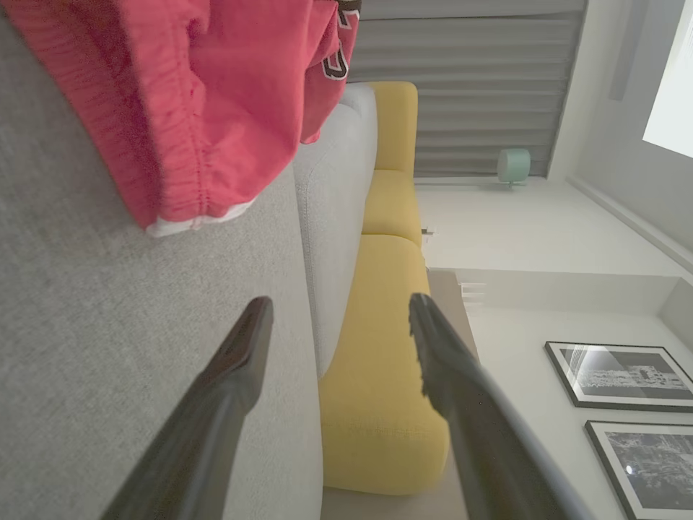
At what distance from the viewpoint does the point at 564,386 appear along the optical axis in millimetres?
1653

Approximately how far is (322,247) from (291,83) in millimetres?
590

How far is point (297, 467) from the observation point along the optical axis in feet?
1.291

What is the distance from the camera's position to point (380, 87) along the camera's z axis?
9.000 feet

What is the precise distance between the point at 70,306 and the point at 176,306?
5.7cm

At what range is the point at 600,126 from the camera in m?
3.219

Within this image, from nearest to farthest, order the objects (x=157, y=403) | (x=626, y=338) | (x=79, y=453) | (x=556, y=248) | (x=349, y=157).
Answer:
(x=79, y=453) → (x=157, y=403) → (x=349, y=157) → (x=626, y=338) → (x=556, y=248)

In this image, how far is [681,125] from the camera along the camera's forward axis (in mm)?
2301

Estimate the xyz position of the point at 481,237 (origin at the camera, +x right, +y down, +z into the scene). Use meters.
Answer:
(0.942, -0.157, 2.486)

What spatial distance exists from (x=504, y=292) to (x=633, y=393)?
78.7 centimetres

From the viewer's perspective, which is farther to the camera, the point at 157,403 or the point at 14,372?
the point at 157,403

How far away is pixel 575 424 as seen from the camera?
4.835ft

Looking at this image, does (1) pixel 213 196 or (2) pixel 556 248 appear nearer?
(1) pixel 213 196

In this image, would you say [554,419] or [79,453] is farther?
[554,419]

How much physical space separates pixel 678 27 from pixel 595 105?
3.465 feet

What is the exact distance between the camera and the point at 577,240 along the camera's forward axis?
241.1 cm

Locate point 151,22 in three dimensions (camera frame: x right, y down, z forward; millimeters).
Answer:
(-51, -62, 91)

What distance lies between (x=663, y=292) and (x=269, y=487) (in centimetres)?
258.8

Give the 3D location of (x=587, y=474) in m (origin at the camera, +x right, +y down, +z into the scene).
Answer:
(0.921, 0.816, 1.287)

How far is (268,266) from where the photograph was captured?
294 mm

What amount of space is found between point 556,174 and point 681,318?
6.850 feet

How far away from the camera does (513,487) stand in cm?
5.3

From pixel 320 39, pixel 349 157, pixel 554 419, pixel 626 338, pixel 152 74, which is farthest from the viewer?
pixel 626 338
